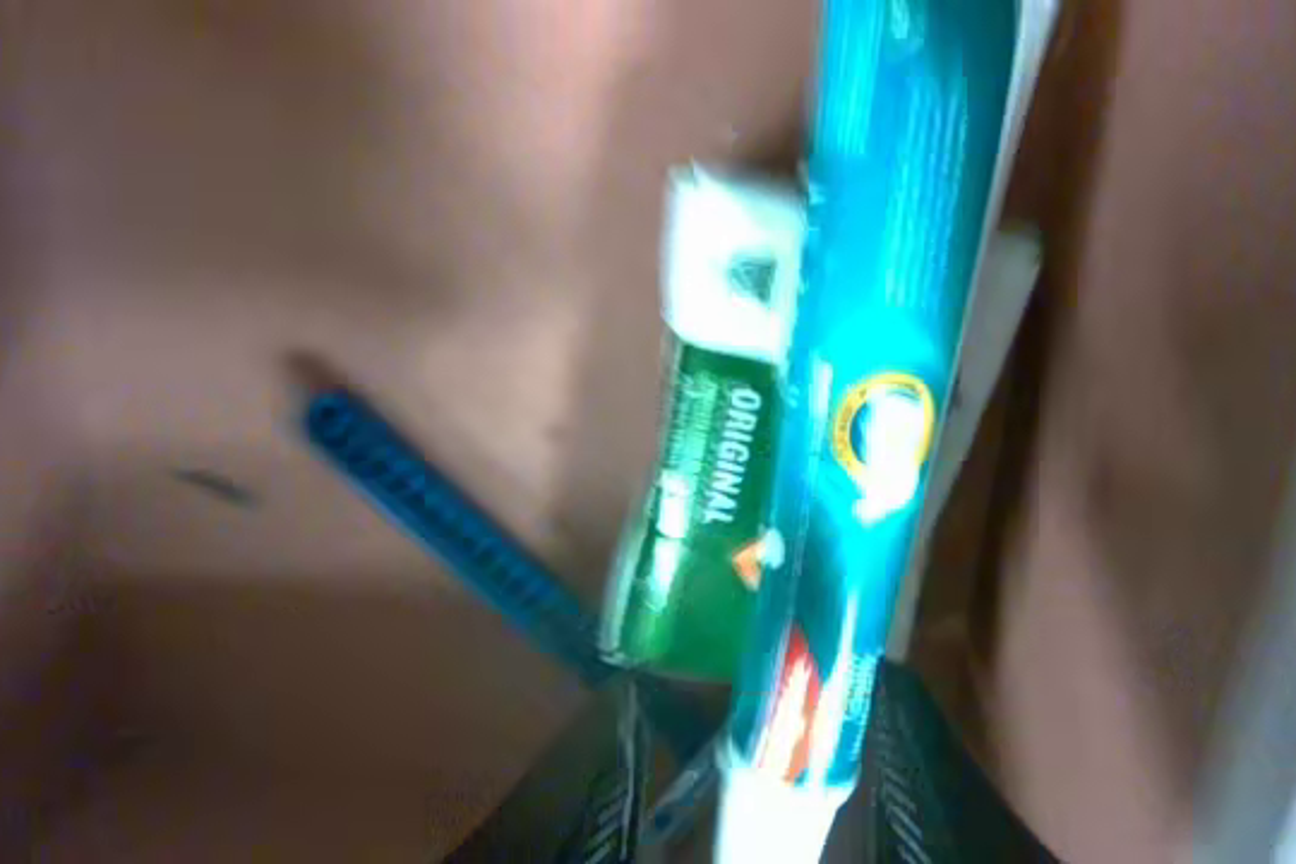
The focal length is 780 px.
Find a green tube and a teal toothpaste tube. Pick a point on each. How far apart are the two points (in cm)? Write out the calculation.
Green tube: at (709, 505), depth ≈ 13.0 cm
Teal toothpaste tube: at (865, 358), depth ≈ 9.6 cm
Offset across the image ≈ 2.9 cm
Depth offset = 13.0 − 9.6 = 3.4 cm
Total distance = √(offset across the image² + depth offset²) = √(2.9² + 3.4²) = 4.5 cm
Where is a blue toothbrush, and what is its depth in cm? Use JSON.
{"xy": [445, 519], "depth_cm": 15.7}
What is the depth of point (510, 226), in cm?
14.4
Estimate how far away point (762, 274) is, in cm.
11.7
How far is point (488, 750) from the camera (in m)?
0.18
